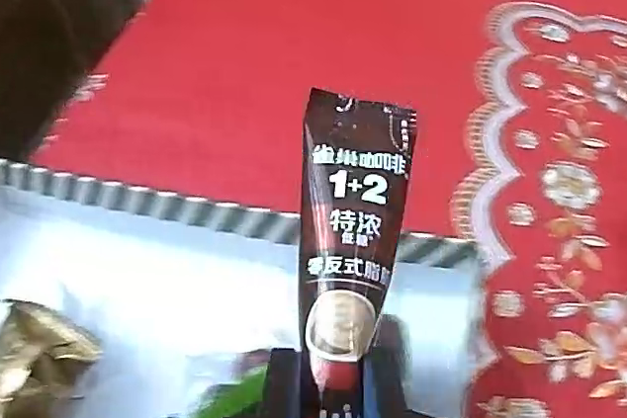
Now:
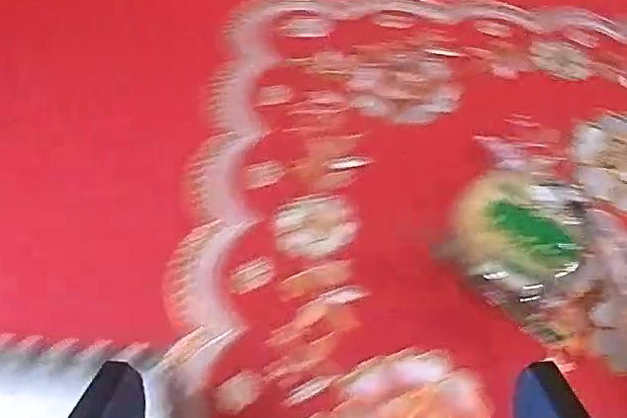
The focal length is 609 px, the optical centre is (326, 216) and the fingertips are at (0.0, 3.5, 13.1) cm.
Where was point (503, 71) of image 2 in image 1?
out of view
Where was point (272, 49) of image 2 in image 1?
[526, 44]
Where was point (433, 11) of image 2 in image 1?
out of view
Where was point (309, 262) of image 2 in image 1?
[565, 212]
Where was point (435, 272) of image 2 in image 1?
out of view
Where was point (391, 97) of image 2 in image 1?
[622, 99]
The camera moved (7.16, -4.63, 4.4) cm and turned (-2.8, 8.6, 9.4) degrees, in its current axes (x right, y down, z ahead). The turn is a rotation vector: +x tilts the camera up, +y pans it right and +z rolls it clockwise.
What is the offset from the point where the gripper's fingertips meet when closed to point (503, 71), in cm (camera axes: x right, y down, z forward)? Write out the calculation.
Match in image 1: out of view, so can't triangulate
Depth by eye ~ 27.8 cm
Right of the camera ~ 8.5 cm
Down from the camera ~ -7.0 cm
Offset = (right, down, depth) - fingertips = (8.5, -7.0, 27.8) - (0.0, 3.5, 13.1) = (8.5, -10.5, 14.7) cm
Between the fingers? no
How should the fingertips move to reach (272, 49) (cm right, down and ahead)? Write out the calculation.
Match in image 1: (526, 44)
Lens distortion: too large to triangulate
Depth by eye ~ 28.6 cm
Right of the camera ~ -2.6 cm
Down from the camera ~ -8.0 cm
Offset = (right, down, depth) - fingertips = (-2.6, -8.0, 28.6) - (0.0, 3.5, 13.1) = (-2.6, -11.5, 15.5) cm
Between the fingers? no
